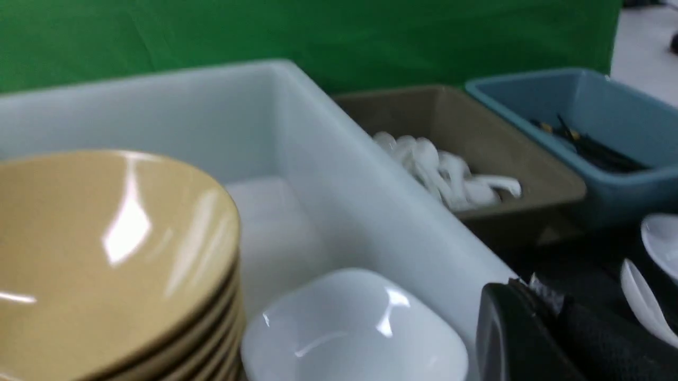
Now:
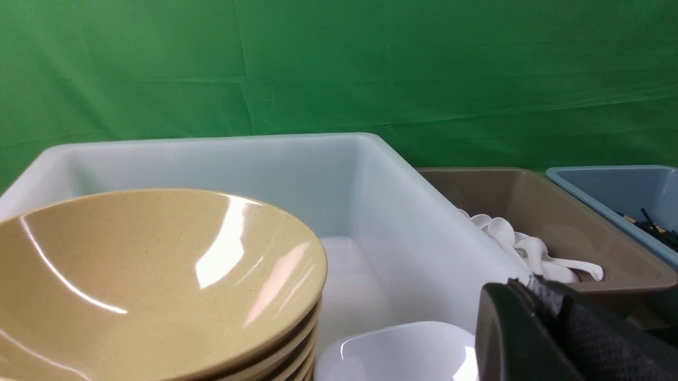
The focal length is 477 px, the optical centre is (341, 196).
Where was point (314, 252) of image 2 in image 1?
[224, 208]
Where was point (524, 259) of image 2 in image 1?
[447, 180]
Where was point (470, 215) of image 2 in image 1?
[396, 139]
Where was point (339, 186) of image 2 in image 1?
[259, 121]
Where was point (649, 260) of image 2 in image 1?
[561, 170]
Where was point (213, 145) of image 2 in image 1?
[110, 90]
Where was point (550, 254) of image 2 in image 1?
[471, 171]
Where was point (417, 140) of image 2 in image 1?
[336, 63]
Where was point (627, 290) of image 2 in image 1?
[540, 203]
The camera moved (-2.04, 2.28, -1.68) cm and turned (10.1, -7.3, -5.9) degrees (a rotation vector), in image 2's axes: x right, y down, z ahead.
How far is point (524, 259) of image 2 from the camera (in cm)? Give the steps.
Same point in image 1: (447, 180)
Lens distortion: small
Without the rotation = (447, 180) rotated by (-10.1, 7.3, 5.9) degrees = (511, 280)
Parallax in y = 280 - 259 = 21 px
Pixels from centre = 280 - 196 = 84 px
Depth = (focal length * move down - pixels from centre * move ahead) / parallax = (477 * 2.28 - 84 * (-1.68)) / 21 = (1087.56 - (-141.12)) / 21 = 1228.68 / 21 = 58.5 cm
